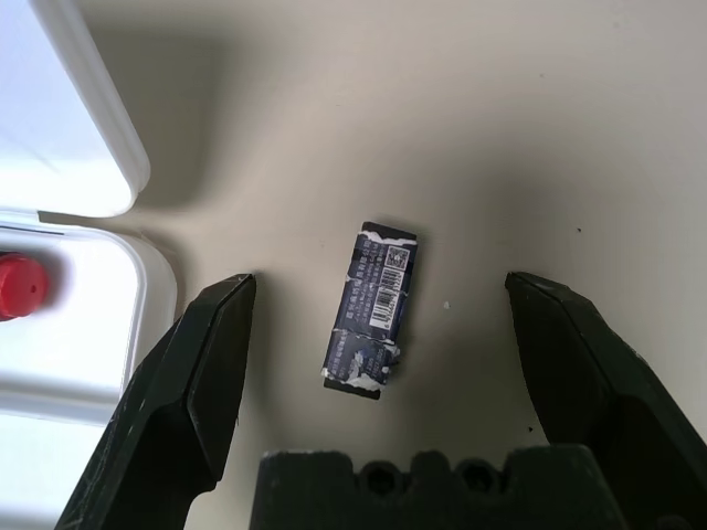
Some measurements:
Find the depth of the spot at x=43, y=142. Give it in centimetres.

The spot at x=43, y=142 sits about 9.6 cm away.

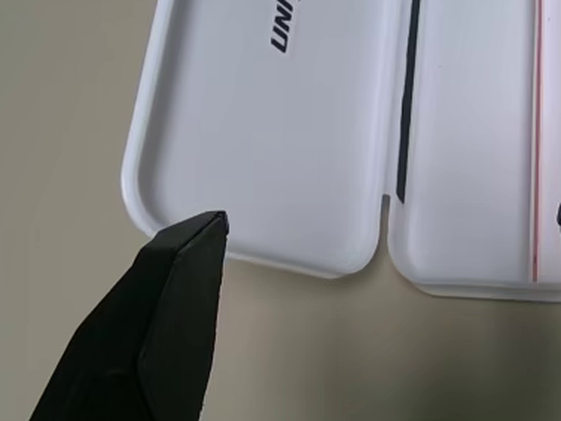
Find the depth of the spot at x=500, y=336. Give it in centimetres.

The spot at x=500, y=336 sits about 18.5 cm away.

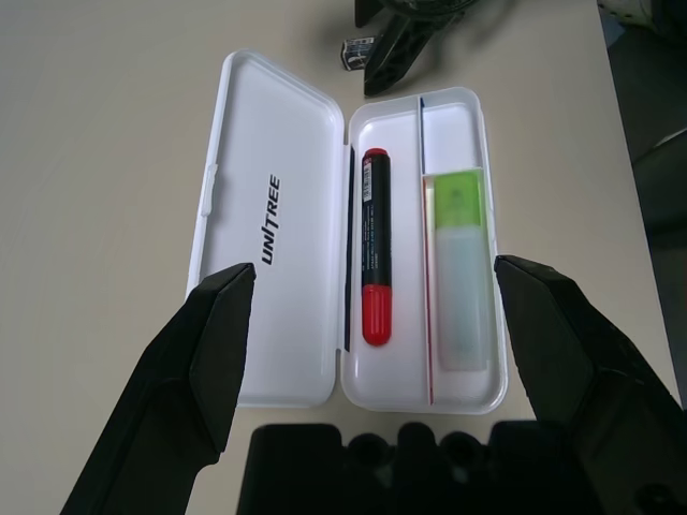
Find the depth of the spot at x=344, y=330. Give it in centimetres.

The spot at x=344, y=330 sits about 24.1 cm away.

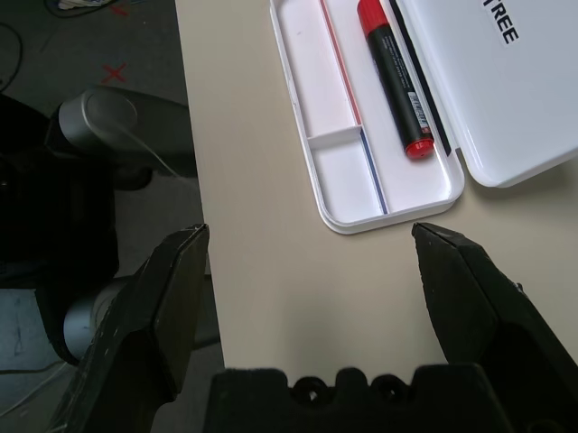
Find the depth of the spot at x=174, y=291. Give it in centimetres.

The spot at x=174, y=291 sits about 8.7 cm away.

